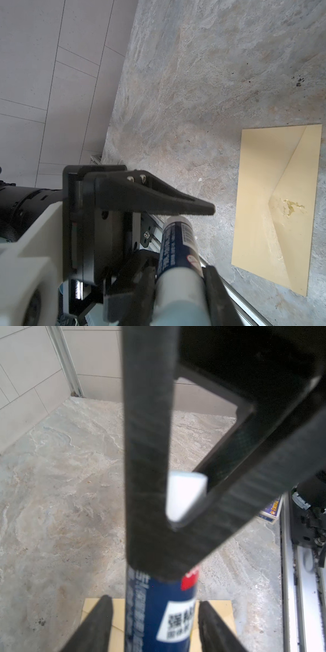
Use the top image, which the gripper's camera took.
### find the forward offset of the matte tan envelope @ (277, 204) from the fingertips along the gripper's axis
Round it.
Around 0.17 meters to go.

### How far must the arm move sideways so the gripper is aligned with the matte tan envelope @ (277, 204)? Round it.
It comes to 0.16 meters to the right.

